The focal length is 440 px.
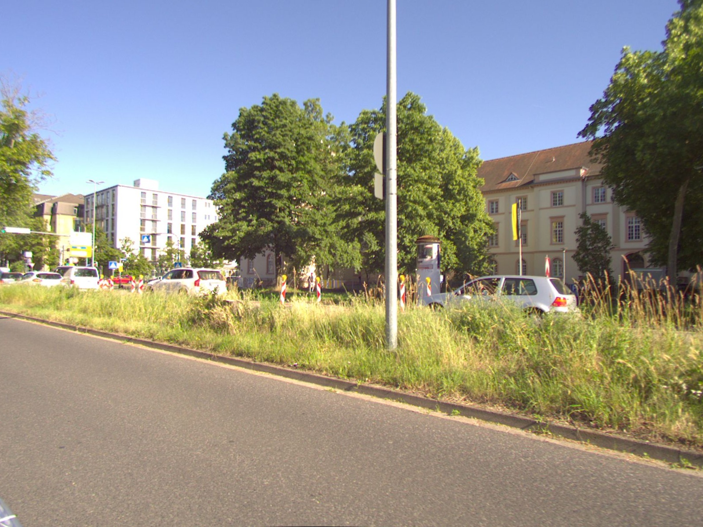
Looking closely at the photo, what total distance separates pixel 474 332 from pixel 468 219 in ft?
146

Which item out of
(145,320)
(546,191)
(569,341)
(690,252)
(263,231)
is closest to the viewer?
(569,341)

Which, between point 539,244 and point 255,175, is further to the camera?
point 539,244

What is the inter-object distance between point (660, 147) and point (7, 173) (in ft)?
90.8

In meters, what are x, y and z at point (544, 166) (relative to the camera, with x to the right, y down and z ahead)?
(24.27, -11.99, 57.53)

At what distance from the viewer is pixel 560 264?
5208cm

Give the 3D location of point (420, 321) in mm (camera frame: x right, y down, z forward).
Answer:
(938, 770, 6082)

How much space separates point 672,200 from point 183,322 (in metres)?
19.8

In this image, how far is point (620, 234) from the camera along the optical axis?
159 feet

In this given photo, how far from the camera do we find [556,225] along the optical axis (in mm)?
52457

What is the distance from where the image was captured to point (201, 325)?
842 cm

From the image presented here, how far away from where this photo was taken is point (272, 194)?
35792 mm

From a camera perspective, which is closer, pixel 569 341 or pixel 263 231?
pixel 569 341

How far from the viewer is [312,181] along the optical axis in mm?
36588

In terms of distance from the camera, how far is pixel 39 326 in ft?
39.3

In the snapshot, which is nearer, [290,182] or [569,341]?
[569,341]

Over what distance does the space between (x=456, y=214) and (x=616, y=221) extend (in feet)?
55.0

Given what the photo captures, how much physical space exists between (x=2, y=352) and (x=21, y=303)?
9.02 metres

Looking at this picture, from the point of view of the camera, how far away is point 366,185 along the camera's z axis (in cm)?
2914

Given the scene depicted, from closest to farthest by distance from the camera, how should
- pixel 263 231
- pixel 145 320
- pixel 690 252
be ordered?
pixel 145 320 < pixel 690 252 < pixel 263 231

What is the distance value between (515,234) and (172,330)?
4640 cm

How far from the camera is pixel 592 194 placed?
5045 cm

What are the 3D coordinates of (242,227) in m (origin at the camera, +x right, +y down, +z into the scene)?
(-8.63, -2.75, 34.21)
